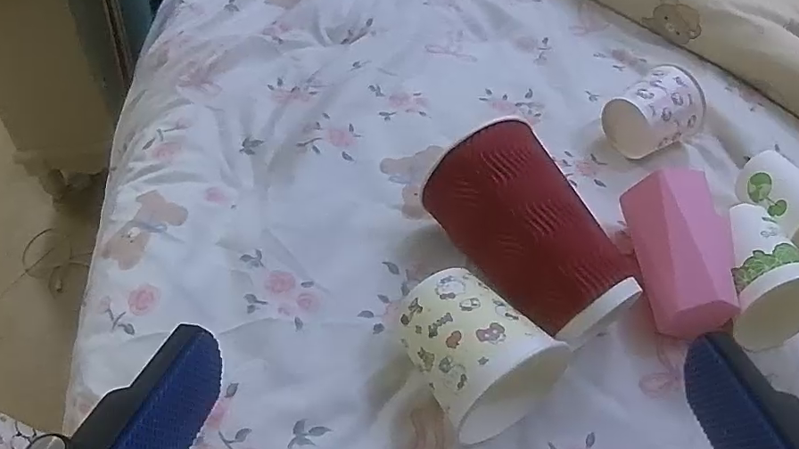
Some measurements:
Operator: At what distance from the camera does the small yellow patterned cup located at x=479, y=356 appear? Roughly is fine. Use a full sentence.
Robot: The z-distance from the camera to the small yellow patterned cup located at x=479, y=356 is 24 cm.
Operator: the small yellow patterned cup located at x=479, y=356 how wide
Roughly is fine. Use a full sentence.
Robot: Width-wise, the small yellow patterned cup located at x=479, y=356 comes in at 6 cm.
Operator: depth from camera for the tall red ribbed cup located at x=523, y=232
Roughly is fine. Use a full sentence.
Robot: The tall red ribbed cup located at x=523, y=232 has a depth from the camera of 30 cm.
Operator: What is the distance between the camera and the pink faceted cup located at x=681, y=249? Roughly is fine. Use a full sentence.
Robot: The z-distance from the camera to the pink faceted cup located at x=681, y=249 is 31 cm.
